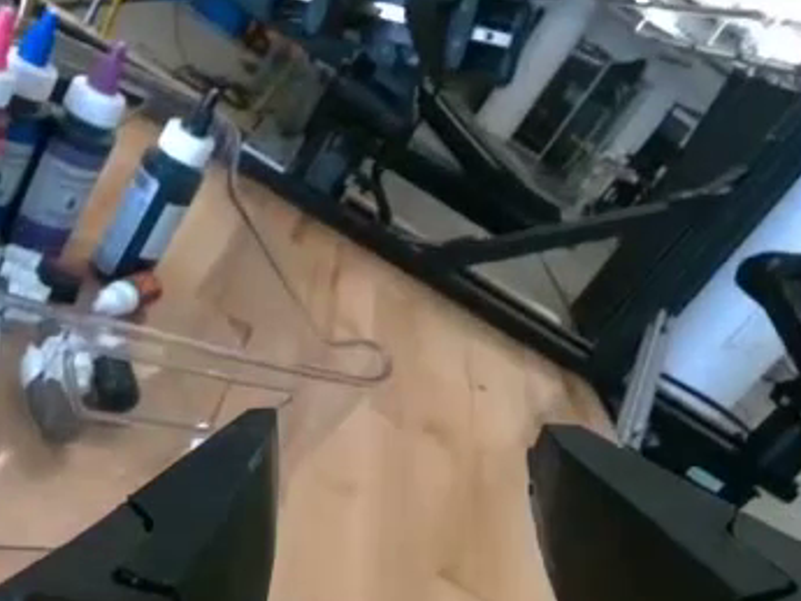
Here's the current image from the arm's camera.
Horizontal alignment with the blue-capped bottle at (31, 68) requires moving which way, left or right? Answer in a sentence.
Relative to the gripper, the blue-capped bottle at (31, 68) is on the left.
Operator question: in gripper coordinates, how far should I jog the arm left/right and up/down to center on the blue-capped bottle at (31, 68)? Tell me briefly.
You'd move 0.159 m left and 0.045 m up.
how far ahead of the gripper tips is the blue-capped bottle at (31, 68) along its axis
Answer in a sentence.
Ignoring sideways offset, the blue-capped bottle at (31, 68) is ahead of the fingertips along the approach axis by 0.273 m.
